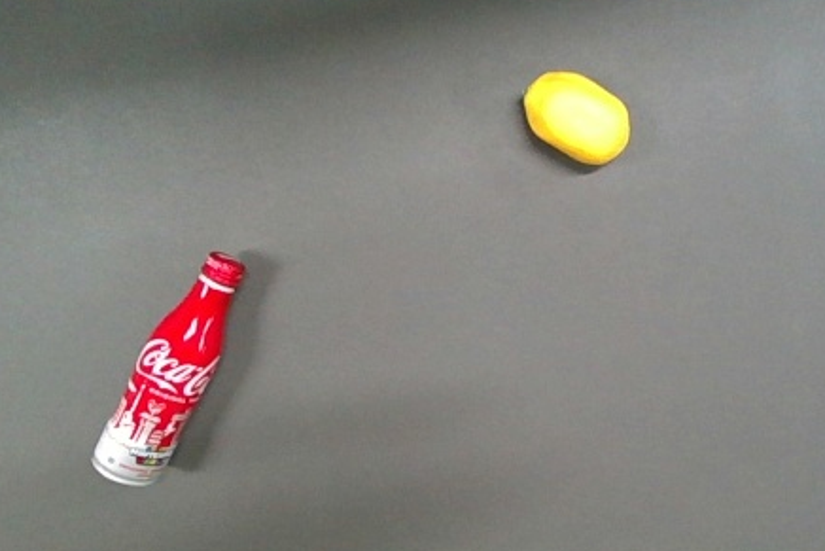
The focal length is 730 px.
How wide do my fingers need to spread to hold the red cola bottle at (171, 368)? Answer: 2.1 in
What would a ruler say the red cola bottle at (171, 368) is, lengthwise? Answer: 7.7 in
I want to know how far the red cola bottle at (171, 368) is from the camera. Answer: 21.2 in
